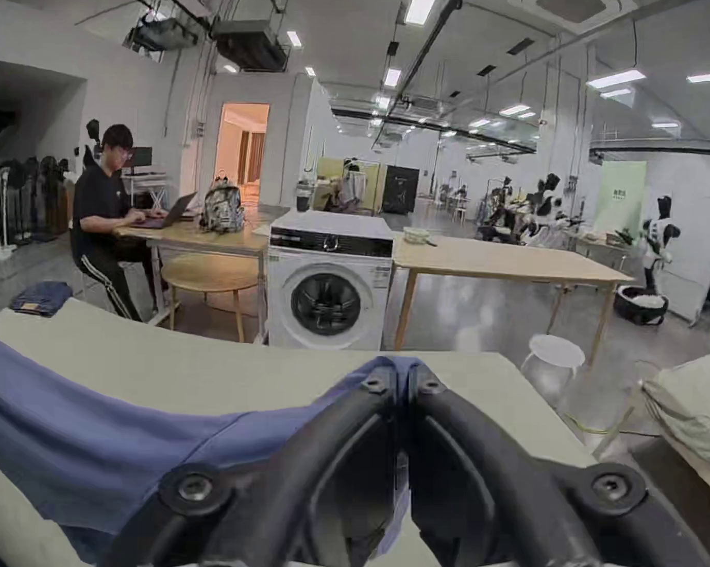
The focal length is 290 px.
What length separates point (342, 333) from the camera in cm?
152.3

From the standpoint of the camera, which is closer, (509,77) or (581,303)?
(581,303)

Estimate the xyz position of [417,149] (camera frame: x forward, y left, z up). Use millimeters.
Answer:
(7525, -1693, 3775)

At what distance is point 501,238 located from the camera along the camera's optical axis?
19.035ft

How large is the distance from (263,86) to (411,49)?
434.3 centimetres

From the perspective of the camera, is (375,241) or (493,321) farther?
(493,321)

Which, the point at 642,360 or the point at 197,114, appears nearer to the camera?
the point at 642,360

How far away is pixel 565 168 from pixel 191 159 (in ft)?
26.49

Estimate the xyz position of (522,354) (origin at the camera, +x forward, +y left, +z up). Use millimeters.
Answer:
(2113, -1341, -628)

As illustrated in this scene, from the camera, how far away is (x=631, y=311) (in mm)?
2347

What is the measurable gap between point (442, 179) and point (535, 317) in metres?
5.97

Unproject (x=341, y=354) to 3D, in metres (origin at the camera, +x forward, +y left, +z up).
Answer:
(0.948, 0.046, -0.232)

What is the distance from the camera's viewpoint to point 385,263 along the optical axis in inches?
53.71

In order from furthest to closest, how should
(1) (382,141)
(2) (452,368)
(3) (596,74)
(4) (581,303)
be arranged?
(1) (382,141) > (3) (596,74) > (4) (581,303) > (2) (452,368)

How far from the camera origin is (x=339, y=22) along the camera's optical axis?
5.33m

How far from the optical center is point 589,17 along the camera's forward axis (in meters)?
1.39

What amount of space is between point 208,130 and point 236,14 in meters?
2.67

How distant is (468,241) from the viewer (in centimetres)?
201.0

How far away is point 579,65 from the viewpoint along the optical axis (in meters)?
3.88

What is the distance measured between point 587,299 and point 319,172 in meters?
6.63

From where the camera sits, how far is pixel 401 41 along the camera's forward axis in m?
5.91

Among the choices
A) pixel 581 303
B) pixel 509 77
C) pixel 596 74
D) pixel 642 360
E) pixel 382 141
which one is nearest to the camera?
pixel 642 360

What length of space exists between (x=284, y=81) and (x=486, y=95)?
560.5 centimetres
